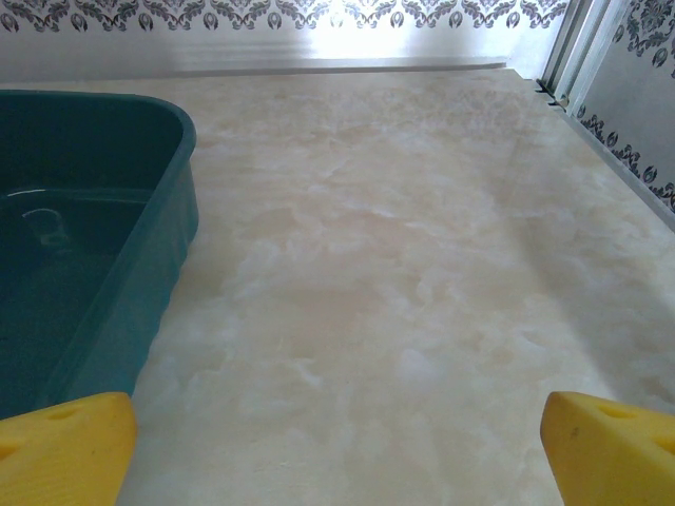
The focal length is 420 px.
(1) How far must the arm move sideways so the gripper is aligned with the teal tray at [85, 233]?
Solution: 14.6 centimeters to the left or so.
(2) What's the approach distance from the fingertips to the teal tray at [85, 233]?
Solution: Approximately 15.2 centimeters.
